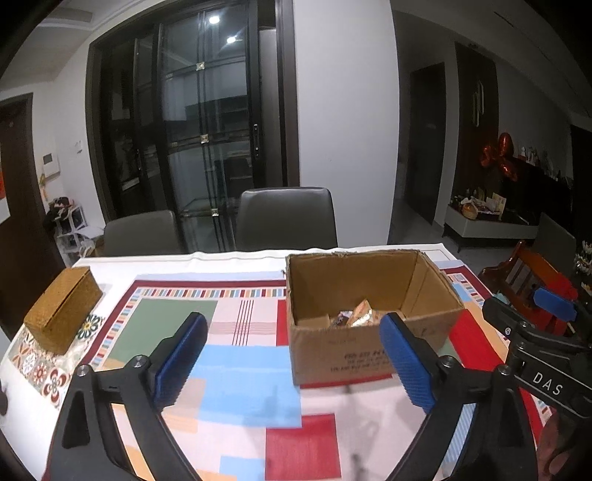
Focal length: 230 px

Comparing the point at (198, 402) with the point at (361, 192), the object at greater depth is the point at (361, 192).
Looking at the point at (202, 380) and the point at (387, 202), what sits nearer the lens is the point at (202, 380).
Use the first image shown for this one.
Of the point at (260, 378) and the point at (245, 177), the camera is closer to the point at (260, 378).
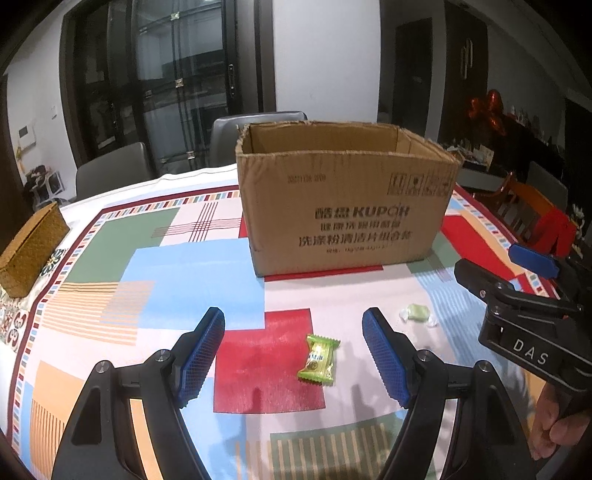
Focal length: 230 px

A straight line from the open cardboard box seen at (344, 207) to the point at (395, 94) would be 3.50 metres long.
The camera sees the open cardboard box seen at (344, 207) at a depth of 0.21 metres.
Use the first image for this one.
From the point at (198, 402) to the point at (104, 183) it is 1.83 metres.
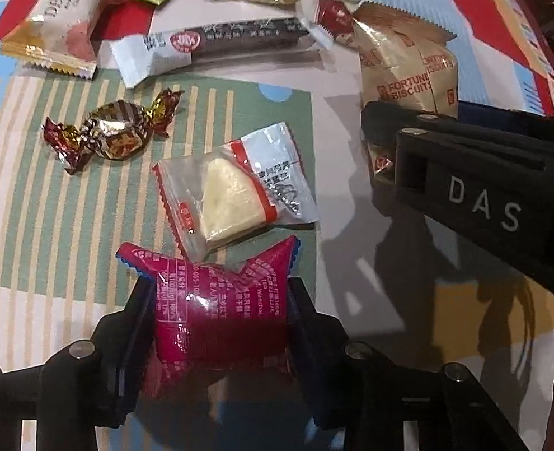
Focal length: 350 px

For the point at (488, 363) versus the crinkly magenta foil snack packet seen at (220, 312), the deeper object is the point at (488, 363).
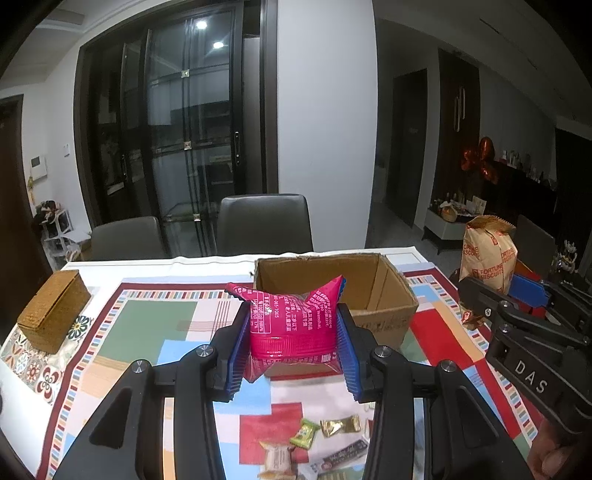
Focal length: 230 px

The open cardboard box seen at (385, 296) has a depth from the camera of 0.39 metres.
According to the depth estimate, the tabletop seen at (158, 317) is 0.45 metres from the camera.
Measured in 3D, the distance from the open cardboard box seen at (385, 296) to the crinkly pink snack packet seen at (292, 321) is 0.35 metres.
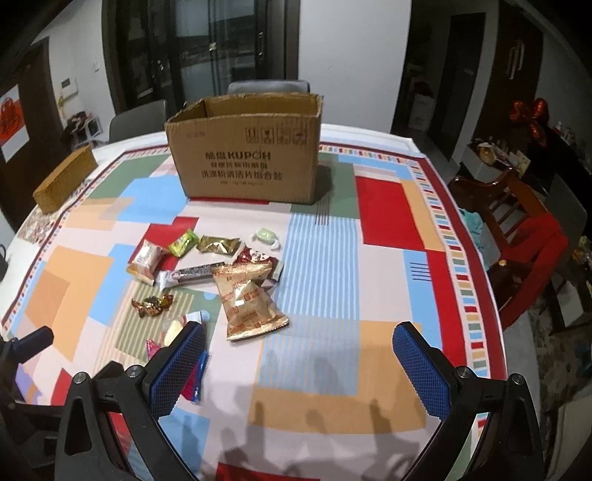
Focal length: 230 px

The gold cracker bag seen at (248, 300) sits 0.22 metres from the camera.
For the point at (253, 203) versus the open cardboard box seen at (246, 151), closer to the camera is the open cardboard box seen at (246, 151).
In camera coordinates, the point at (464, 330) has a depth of 0.23 metres.
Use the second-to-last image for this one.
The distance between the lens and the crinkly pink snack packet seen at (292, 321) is 0.09 metres.
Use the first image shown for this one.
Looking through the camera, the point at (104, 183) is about 1.26 metres away.
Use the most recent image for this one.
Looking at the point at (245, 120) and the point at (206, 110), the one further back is the point at (206, 110).
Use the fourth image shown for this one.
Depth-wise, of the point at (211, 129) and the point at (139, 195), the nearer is the point at (211, 129).
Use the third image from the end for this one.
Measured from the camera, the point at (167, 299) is 0.10 metres away.
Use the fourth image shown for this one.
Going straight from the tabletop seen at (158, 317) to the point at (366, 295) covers 0.47 metres.
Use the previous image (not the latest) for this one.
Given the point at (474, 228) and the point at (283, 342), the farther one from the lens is the point at (474, 228).
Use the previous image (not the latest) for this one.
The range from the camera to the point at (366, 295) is 0.45 metres.
